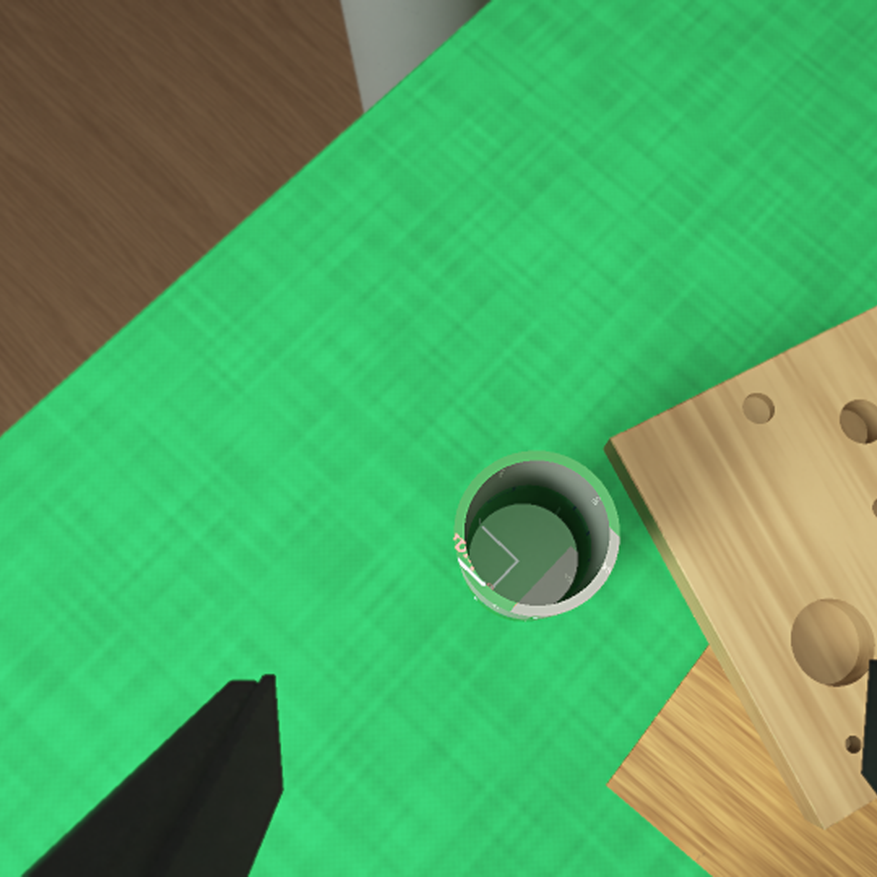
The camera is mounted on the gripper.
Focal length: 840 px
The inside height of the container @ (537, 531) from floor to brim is 6.4 cm.
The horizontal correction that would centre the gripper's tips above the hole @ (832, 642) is 9.7 cm.
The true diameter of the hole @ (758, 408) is 1.1 cm.
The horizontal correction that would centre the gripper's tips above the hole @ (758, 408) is 11.6 cm.
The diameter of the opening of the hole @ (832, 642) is 2.6 cm.
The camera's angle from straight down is 14 deg.
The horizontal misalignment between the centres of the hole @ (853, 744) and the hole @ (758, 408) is 10.6 cm.
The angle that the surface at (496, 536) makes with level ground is 0 deg.
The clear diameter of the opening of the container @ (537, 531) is 3.7 cm.
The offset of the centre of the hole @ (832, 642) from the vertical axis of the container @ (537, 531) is 9.8 cm.
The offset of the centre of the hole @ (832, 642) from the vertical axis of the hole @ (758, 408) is 7.7 cm.
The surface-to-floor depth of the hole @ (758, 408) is 0.5 cm.
